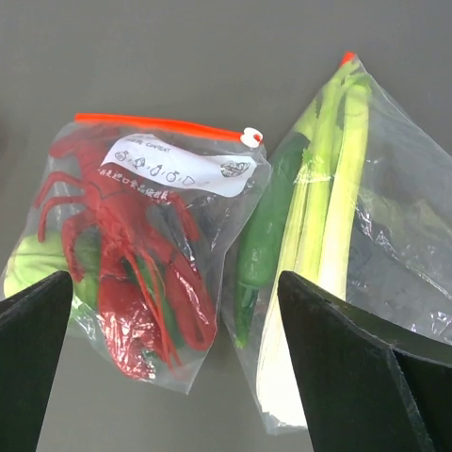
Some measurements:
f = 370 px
Operator: For the longest reach from an image edge to the bag located at [144, 201], should the arm enter from the left or right edge?
Robot: right
Operator: If the camera panned left, would the bag located at [144, 201]'s distance from the centre of the view grow?
Robot: no
